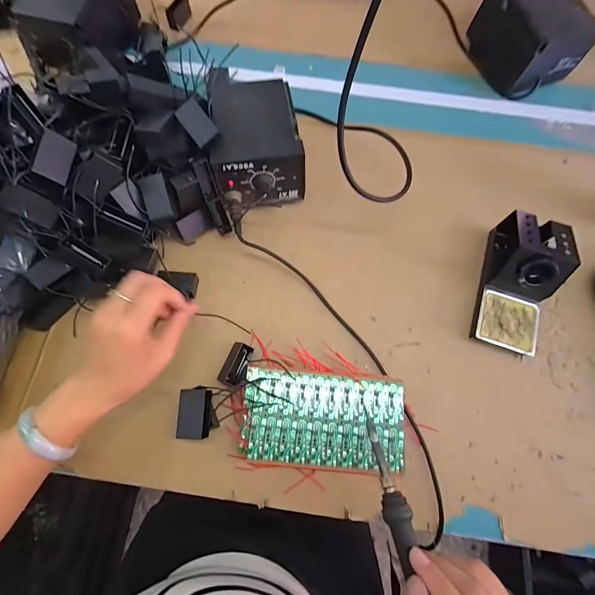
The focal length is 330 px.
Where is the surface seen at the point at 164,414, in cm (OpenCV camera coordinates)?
(-15.4, 13.5, 37.1)

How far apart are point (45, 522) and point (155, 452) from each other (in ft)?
1.822

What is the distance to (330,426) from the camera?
0.337 m

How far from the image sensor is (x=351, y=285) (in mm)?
430

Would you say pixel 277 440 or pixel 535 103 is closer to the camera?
pixel 277 440

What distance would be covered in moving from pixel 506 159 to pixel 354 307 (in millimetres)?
358

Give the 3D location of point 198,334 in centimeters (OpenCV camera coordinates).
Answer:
(-12.5, 4.6, 40.5)

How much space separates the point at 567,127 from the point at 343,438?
58.8cm

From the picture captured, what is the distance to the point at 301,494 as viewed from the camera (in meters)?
0.349

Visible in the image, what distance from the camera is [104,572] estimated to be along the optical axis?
783mm

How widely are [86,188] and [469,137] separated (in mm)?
569

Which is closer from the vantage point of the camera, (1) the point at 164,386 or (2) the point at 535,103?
(1) the point at 164,386

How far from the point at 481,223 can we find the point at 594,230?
16.4 centimetres

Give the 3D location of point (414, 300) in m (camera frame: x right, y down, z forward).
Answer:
(0.151, 0.005, 0.425)

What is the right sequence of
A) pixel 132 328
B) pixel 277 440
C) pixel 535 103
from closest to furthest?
pixel 132 328 → pixel 277 440 → pixel 535 103

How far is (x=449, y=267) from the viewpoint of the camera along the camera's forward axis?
0.438 meters

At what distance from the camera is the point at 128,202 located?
0.367m

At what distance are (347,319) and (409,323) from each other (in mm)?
79

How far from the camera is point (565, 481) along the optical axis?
0.355 meters

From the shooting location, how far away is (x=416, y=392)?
38.3 centimetres

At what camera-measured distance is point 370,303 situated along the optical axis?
420 mm

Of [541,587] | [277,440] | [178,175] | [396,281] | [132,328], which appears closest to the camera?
[132,328]

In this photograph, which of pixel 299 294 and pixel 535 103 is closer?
pixel 299 294
